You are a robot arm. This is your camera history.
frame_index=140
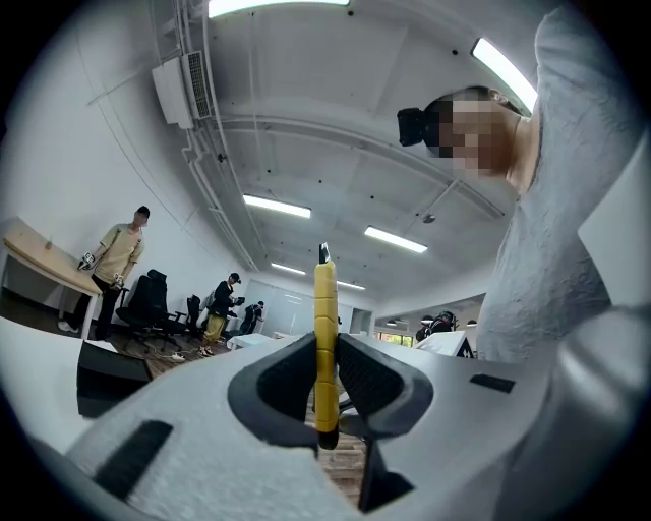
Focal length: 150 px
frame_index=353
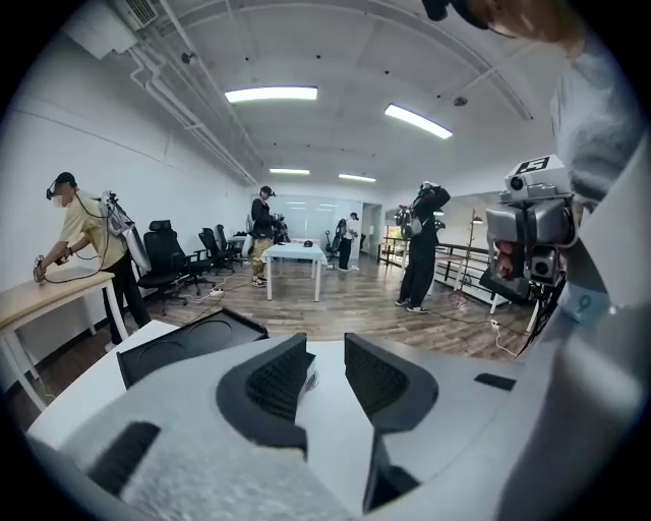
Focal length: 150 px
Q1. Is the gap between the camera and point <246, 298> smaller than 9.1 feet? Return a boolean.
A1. true

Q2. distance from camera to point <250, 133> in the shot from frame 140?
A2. 6.3 feet

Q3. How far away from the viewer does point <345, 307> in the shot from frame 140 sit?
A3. 18.5 feet

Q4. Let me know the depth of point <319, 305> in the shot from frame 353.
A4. 7.1 feet

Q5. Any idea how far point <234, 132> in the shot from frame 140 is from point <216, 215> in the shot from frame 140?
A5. 5.4 feet

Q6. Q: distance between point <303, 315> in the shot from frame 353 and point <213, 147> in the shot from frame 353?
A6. 11.7 feet

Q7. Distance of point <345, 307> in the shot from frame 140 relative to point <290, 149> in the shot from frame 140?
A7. 17.1 feet

